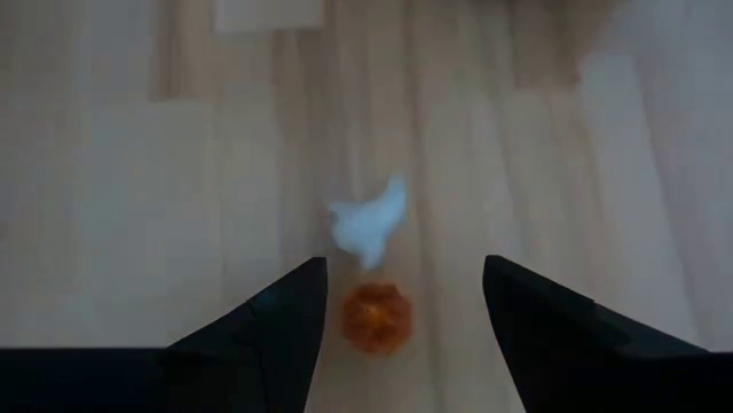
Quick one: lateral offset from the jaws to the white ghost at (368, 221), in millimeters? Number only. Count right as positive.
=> -10
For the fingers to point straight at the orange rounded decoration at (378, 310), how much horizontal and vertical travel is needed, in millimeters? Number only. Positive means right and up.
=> [-7, -18]
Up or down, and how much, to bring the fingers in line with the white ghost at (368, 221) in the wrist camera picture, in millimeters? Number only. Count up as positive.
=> +7
